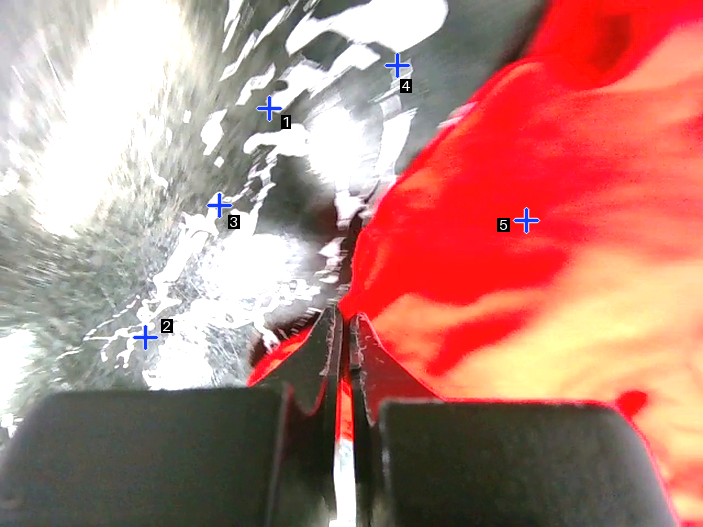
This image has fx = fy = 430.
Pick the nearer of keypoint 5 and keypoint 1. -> Looks like keypoint 1.
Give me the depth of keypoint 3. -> It's about 159 millimeters away.
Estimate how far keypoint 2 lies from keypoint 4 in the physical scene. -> They're about 147 millimeters apart.
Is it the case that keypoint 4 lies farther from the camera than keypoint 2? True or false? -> False.
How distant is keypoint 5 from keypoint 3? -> 123 millimeters or so.
